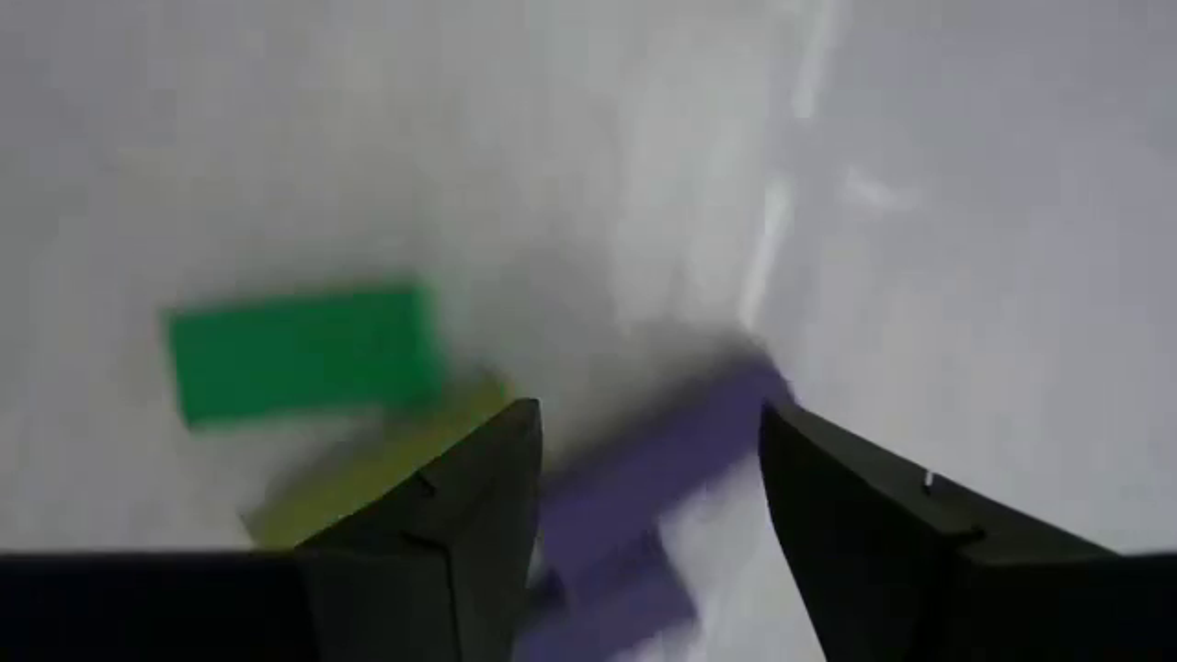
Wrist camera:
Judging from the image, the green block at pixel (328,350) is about 6cm long.
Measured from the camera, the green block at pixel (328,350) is 14cm away.
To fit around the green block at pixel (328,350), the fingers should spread 3cm.
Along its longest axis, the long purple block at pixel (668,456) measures 7cm.
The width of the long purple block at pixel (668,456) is 2cm.
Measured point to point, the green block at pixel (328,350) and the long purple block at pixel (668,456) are 9cm apart.
